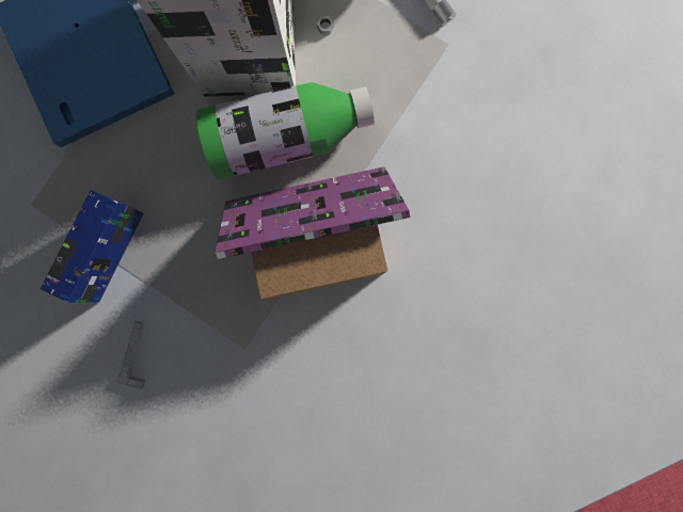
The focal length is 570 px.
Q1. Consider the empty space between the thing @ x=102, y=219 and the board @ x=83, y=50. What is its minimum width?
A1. 0.063m

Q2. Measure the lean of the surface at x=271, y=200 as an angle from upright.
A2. 31°

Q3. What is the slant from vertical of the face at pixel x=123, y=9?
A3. 90°

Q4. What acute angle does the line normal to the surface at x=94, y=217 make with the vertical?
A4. 0°

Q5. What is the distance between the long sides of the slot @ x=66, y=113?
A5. 0.007m

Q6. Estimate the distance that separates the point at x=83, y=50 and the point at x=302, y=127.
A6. 0.206m

